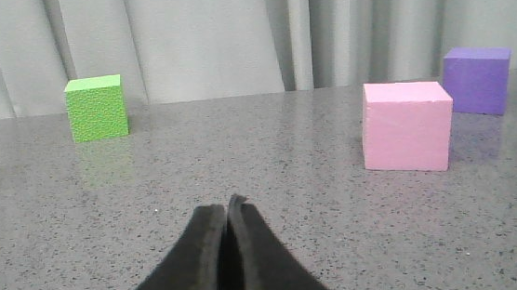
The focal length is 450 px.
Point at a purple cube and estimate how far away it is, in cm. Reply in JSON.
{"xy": [475, 71], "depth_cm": 47.9}
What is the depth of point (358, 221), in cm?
30.9
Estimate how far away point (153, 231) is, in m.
0.319
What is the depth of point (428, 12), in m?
0.635
